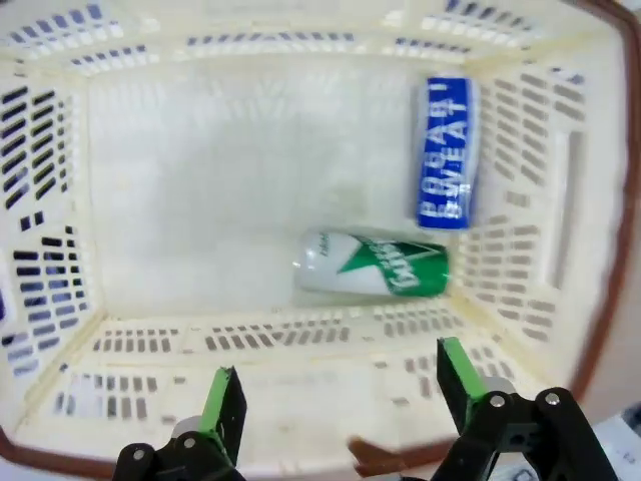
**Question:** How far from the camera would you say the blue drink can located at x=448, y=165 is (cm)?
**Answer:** Roughly 27.9cm from the viewpoint.

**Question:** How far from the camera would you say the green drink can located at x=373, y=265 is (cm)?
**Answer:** Roughly 29.7cm from the viewpoint.

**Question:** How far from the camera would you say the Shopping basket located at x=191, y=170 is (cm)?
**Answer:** Roughly 29.7cm from the viewpoint.

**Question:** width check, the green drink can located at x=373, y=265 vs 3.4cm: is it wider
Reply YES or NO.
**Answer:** YES

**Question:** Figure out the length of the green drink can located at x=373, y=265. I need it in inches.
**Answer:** It measures roughly 5.2in.

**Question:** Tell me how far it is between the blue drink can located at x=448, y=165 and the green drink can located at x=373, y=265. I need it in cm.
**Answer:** Looks like 10.3cm.

